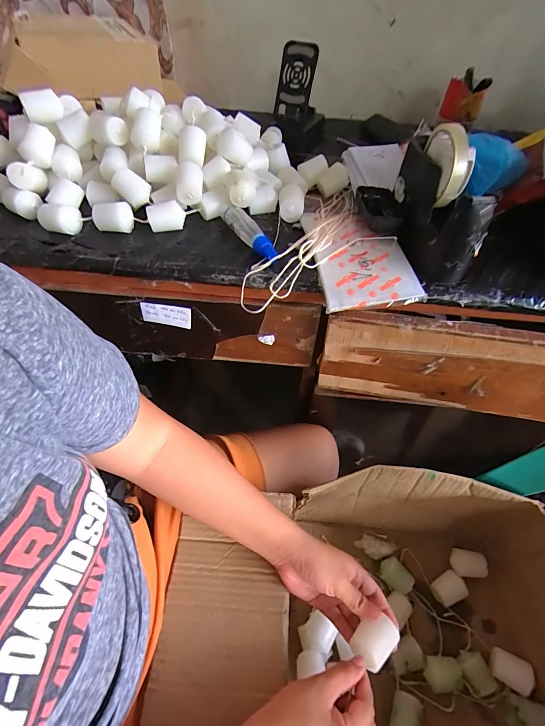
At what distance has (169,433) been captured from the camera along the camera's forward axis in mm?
379

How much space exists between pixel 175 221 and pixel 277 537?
0.43 meters

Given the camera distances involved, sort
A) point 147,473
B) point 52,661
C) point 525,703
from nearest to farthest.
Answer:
point 52,661
point 147,473
point 525,703

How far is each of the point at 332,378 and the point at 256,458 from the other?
0.550 feet

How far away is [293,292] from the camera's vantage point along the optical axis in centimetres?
42.8

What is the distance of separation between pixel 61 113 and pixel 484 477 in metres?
0.80

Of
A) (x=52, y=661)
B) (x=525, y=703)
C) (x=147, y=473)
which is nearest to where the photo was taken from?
(x=52, y=661)

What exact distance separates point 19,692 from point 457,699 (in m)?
0.55

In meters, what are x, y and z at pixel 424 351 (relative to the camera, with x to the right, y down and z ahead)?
(0.197, -0.015, 0.430)

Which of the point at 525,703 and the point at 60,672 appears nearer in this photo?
the point at 60,672

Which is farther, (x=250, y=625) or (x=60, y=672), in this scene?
(x=250, y=625)

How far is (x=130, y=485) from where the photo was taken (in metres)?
0.44

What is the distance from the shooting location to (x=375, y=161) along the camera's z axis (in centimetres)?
61.9

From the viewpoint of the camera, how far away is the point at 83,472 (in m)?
0.24

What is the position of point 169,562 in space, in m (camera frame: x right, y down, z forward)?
(-0.126, 0.243, 0.405)

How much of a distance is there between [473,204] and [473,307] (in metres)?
0.13

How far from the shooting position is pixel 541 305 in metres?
0.41

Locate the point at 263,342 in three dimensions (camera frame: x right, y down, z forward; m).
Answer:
(-0.013, -0.030, 0.482)

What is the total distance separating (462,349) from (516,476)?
0.20 meters

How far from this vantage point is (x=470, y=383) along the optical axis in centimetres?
45.1

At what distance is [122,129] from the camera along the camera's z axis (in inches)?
18.41

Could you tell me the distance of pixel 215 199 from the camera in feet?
1.58
